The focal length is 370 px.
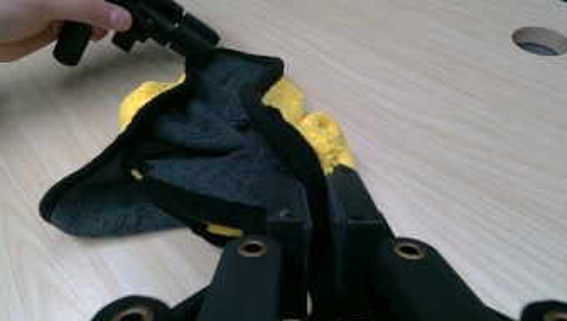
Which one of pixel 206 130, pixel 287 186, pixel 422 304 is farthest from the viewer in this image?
pixel 206 130

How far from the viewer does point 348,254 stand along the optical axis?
77 millimetres

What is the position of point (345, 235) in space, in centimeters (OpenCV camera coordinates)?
(1.3, 1.6, 7.6)

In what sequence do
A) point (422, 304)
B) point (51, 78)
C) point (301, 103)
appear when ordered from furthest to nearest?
point (51, 78) → point (301, 103) → point (422, 304)

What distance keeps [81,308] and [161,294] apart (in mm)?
48

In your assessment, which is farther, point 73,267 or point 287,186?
point 73,267

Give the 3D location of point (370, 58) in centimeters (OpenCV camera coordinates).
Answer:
(8.3, -9.8, 35.3)

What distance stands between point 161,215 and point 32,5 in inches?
7.52

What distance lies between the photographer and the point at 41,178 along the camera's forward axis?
283mm

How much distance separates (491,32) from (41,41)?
42.3 cm

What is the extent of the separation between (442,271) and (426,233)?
0.182 meters

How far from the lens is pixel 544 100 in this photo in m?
0.304

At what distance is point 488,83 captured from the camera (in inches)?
12.64

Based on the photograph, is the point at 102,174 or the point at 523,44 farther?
the point at 523,44

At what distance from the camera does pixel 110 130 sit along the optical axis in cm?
31.2

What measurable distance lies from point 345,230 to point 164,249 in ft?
0.624

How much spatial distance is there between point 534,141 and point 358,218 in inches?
10.43

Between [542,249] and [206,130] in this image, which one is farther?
[206,130]

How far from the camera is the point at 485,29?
1.222ft

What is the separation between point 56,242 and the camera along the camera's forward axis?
0.245 m

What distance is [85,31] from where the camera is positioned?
322 millimetres

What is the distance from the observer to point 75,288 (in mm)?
223

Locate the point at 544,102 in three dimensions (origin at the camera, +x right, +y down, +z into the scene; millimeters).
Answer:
(212, -47, 303)
